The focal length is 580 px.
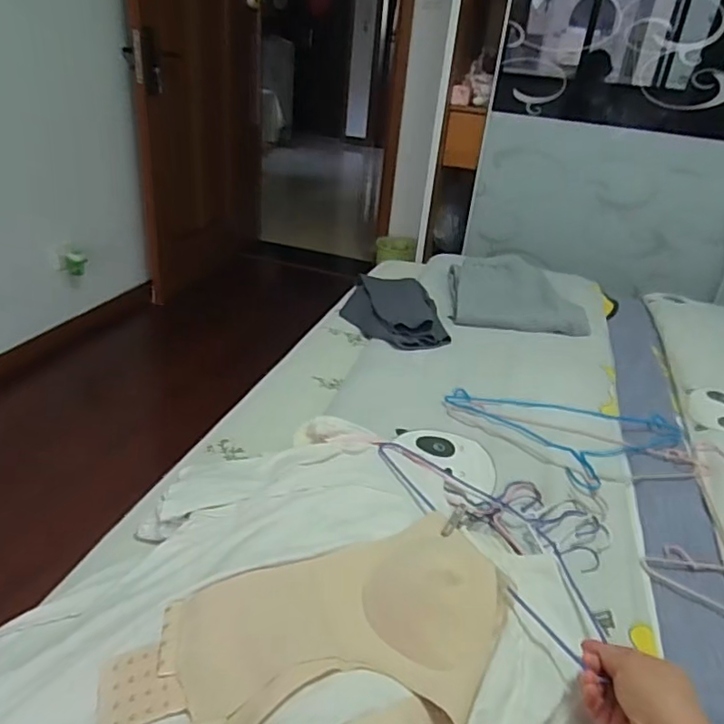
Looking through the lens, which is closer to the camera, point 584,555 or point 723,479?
point 584,555

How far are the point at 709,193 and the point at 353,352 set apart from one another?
4.489ft

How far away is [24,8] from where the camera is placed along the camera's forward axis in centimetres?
183.6

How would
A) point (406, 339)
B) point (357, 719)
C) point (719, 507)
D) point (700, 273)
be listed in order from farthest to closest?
point (700, 273) → point (406, 339) → point (719, 507) → point (357, 719)

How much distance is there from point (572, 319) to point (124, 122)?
77.12 inches

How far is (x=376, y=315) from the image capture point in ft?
4.07

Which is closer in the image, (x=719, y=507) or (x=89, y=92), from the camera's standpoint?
(x=719, y=507)

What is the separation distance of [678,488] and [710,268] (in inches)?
53.19

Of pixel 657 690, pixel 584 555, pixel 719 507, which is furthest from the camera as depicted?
pixel 719 507

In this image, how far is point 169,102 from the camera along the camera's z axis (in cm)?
226.9

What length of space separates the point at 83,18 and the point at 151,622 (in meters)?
2.16

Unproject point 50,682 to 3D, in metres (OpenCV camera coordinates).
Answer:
(-0.274, 0.282, 0.511)

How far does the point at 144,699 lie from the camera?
1.597 feet

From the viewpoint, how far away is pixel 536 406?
3.071 ft

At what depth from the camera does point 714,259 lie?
6.107ft

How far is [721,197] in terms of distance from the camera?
1.78m

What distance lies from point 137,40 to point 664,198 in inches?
73.62

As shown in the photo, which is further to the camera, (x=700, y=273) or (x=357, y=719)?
(x=700, y=273)

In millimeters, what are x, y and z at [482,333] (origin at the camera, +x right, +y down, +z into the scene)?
(239, -57, 1157)

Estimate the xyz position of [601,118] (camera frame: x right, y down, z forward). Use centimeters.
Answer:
(75.4, -76.8, 183.5)

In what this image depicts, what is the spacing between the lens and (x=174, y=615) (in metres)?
0.55

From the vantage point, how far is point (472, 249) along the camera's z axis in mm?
2181

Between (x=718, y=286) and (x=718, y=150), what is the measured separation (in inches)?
16.79
